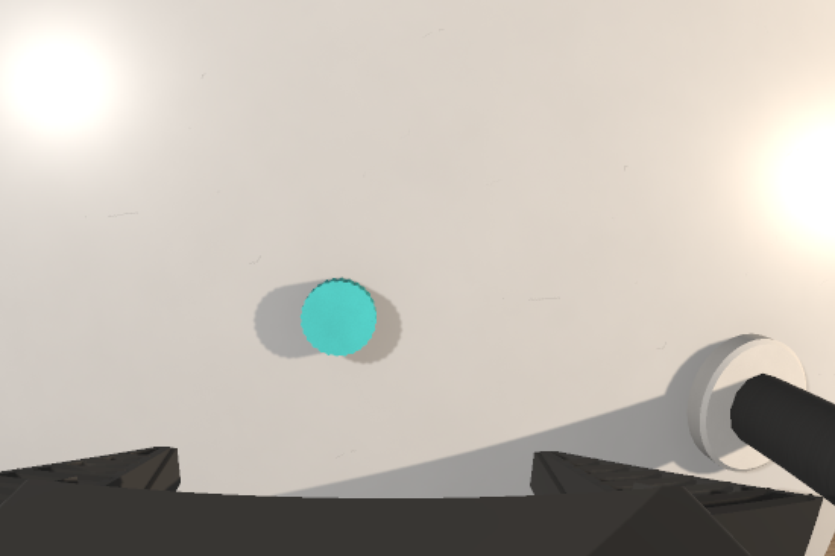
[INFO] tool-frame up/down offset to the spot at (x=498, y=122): Up: 0.09 m
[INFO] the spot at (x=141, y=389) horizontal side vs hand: Left
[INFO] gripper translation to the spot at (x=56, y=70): Left: 0.18 m, up: 0.13 m, forward: 0.25 m
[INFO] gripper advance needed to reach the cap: 0.22 m
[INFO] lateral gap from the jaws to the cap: Left: 0.01 m
